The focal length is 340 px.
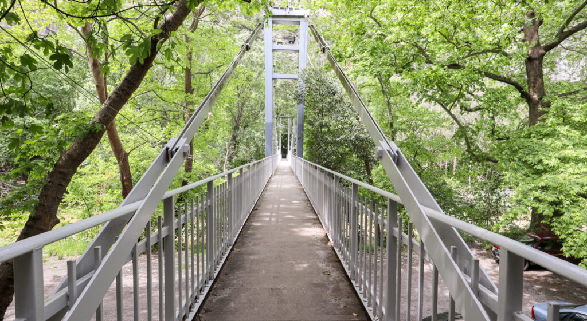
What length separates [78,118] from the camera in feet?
15.8

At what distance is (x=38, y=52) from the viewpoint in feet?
28.4

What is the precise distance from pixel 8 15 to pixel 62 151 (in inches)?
113

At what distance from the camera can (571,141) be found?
7.84 meters

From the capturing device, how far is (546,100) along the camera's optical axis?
961cm

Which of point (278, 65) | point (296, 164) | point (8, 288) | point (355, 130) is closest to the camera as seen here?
point (8, 288)

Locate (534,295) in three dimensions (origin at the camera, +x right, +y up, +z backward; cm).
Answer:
(596, -334, -839)

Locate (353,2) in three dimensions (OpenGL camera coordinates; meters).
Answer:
(2.04, 5.41, -11.57)

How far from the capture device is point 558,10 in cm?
880

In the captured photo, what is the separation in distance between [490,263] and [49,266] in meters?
14.2

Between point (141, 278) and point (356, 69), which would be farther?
point (356, 69)

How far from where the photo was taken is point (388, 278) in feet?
7.16

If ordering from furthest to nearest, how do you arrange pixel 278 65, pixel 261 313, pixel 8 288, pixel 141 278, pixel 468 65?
pixel 278 65
pixel 468 65
pixel 141 278
pixel 8 288
pixel 261 313

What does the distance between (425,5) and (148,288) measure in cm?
994

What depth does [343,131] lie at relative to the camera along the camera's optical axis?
12711 mm

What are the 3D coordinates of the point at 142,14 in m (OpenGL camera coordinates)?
(-1.35, 1.31, -3.02)

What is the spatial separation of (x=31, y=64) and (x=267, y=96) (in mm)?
18091

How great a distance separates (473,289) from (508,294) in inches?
9.4

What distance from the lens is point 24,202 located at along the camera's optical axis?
4.43 m

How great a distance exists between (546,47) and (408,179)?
36.5ft

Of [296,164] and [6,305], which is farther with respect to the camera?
[296,164]

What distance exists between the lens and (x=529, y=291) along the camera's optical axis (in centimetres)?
874

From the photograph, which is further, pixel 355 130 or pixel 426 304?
pixel 355 130
